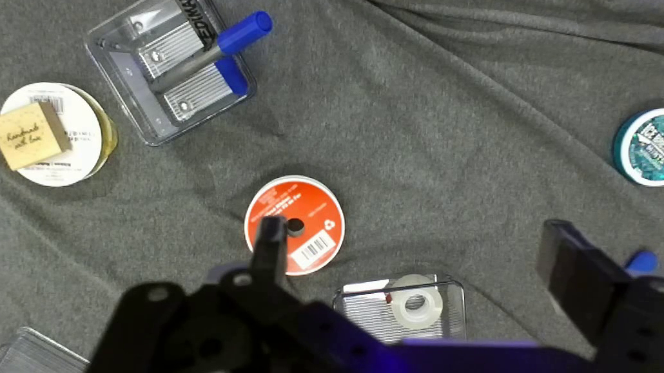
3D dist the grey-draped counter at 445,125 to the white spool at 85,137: 0.359 m
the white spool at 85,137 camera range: 0.459 m
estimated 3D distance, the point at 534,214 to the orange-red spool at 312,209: 0.242 m
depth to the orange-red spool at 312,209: 0.476 m
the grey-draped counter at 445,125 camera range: 0.492 m
